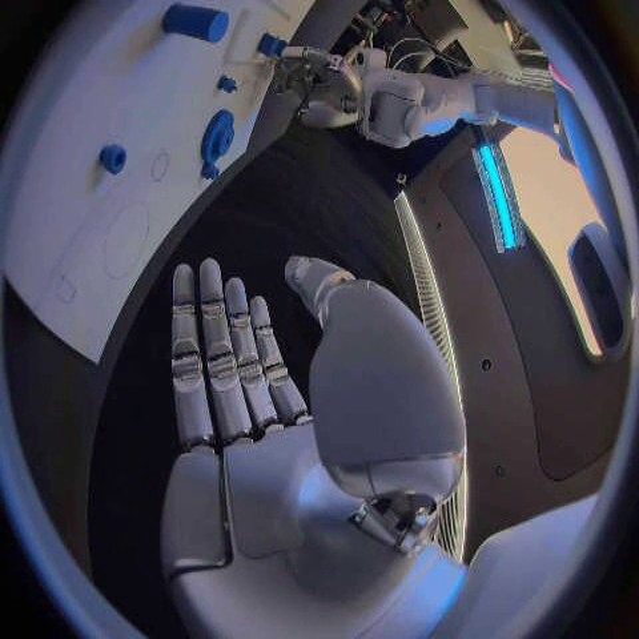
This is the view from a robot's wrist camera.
* **point (451, 156) depth (from camera):** 1.84 meters
* **point (437, 314) observed depth:** 1.77 meters
* **depth of point (457, 317):** 1.52 meters
* **direct distance point (435, 254)–point (453, 189):** 0.87 meters
* **nearest to cam (point (454, 334)|point (435, 254)):** Point (454, 334)
* **point (453, 189) camera depth:** 1.80 meters
* **3D dist point (454, 334) to point (457, 317):** 0.15 meters
